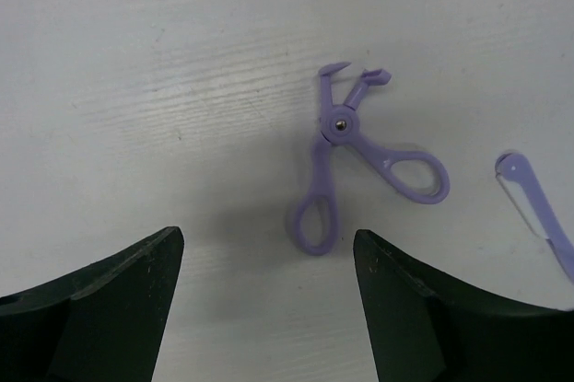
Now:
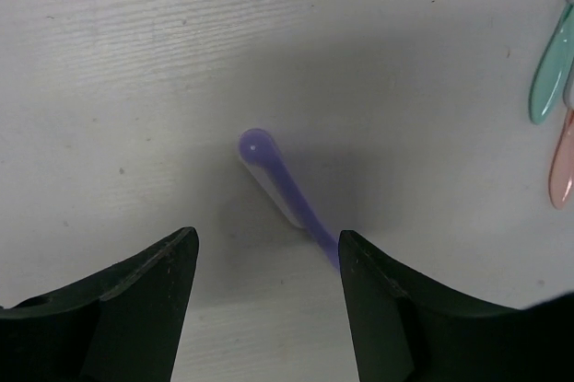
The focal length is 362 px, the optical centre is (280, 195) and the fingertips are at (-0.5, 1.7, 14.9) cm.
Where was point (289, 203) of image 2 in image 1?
[538, 216]
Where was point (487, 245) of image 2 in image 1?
out of view
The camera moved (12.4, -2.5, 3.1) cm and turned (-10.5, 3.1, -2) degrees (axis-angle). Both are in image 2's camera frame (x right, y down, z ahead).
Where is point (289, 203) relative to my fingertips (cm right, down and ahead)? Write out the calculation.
In image 1: (538, 216)
Lens distortion: small
Corrected for the turn = (538, 216) rotated by (10.5, -3.1, 2) degrees = (511, 158)
Disparity in x = 511 - 289 = 222 px
Pixels from centre = 511 - 280 = 231 px
Depth = (focal length * move right - pixels from centre * move ahead) / disparity = (362 * 12.4 - 231 * 3.1) / 222 = (4488.8 - 716.1) / 222 = 3772.7 / 222 = 17.0 cm
Right of the camera = (x - centre x) * depth / focal length = (289 - 280) * 17.0 / 362 = 0.4 cm
Down from the camera = (y - centre y) * depth / focal length = (203 - 195) * 17.0 / 362 = 0.4 cm
From the fingertips = (right, down, depth) - fingertips = (0.4, 0.4, 17.0) - (-0.5, 1.7, 14.9) = (0.9, -1.3, 2.1) cm
Would closing now pinch that exact spot? no
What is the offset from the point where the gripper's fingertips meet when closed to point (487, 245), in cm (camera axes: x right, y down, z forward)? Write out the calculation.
In image 1: out of view, so can't triangulate
Depth by eye: about 19.2 cm
Right of the camera = (x - centre x) * depth / focal length = (487 - 280) * 19.2 / 362 = 11.0 cm
Down from the camera = (y - centre y) * depth / focal length = (245 - 195) * 19.2 / 362 = 2.7 cm
From the fingertips = (right, down, depth) - fingertips = (11.0, 2.7, 19.2) - (-0.5, 1.7, 14.9) = (11.5, 1.0, 4.3) cm
Would closing now pinch that exact spot? no
